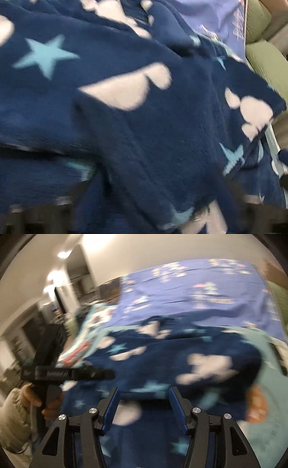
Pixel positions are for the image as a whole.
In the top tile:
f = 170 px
- How far is the surface at column 156, row 113 from where the picture was taken? (in m)
- ~0.143 m
- Tell me how far into the scene the surface at column 270, row 179 sits, measured from the camera. (in m)
- ~0.189 m
- camera to the surface at column 238, row 27 distance pls
(in m)
- ~0.755 m
- From the viewpoint of this shot, is the surface at column 48, row 83 under 0.19 m away? True or false?
- true
- camera to the surface at column 191, row 12 distance pls
(in m)
- ~0.585 m
- Checking: how far is the surface at column 275, row 64 from the surface at column 156, row 113? (in m)
- ~1.091 m
